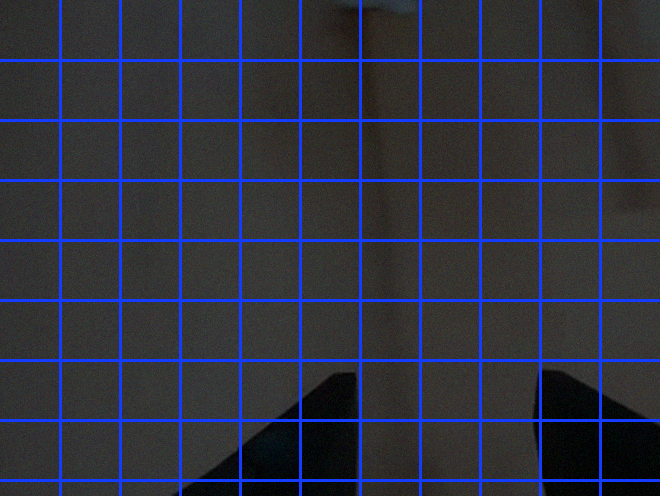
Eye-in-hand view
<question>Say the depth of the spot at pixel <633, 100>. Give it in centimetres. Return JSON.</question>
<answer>{"answer_cm": 20.1}</answer>
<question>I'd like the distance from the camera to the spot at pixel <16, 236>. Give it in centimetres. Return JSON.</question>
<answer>{"answer_cm": 19.1}</answer>
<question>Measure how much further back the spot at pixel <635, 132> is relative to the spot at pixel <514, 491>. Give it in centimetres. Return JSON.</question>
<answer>{"answer_cm": 4.0}</answer>
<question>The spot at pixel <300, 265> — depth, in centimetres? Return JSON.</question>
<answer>{"answer_cm": 18.4}</answer>
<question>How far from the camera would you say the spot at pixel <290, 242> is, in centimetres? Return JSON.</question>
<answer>{"answer_cm": 18.7}</answer>
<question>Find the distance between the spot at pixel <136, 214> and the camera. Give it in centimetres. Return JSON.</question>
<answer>{"answer_cm": 19.3}</answer>
